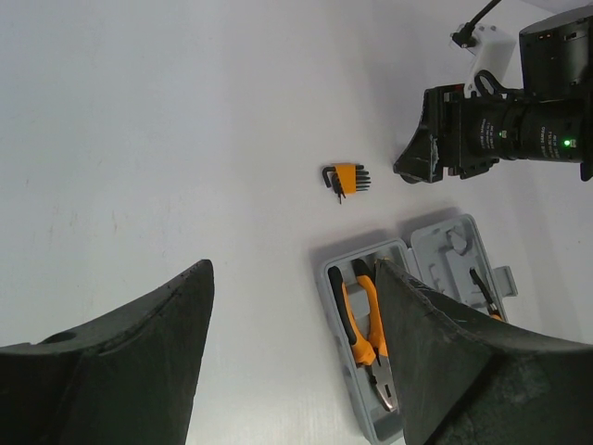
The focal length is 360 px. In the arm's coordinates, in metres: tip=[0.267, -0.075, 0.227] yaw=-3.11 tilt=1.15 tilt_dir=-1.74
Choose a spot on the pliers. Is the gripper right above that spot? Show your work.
Pliers: at (369, 352)
Where the gripper would land: (203, 291)
Error right in the picture ≈ 0.169 m
Error up in the picture ≈ -0.062 m
Picture right, in the arm's axes = (cos(yaw), sin(yaw)) = (cos(-3.11), sin(-3.11)) = (-1.000, -0.032)
Picture up, in the arm's axes = (-sin(yaw), cos(yaw)) = (0.032, -1.000)
Move = error right * picture right + error up * picture up = 0.169 * (-1.000, -0.032) + (-0.062) * (0.032, -1.000) = (-0.171, 0.057) m
Target = tip + move = (0.267, -0.075) + (-0.171, 0.057) = (0.096, -0.018) m
Length of the move = sqrt((-0.171)^2 + 0.057^2) = 0.180 m
Lined up (within 0.02 m)? 0.180 >= 0.02, so no
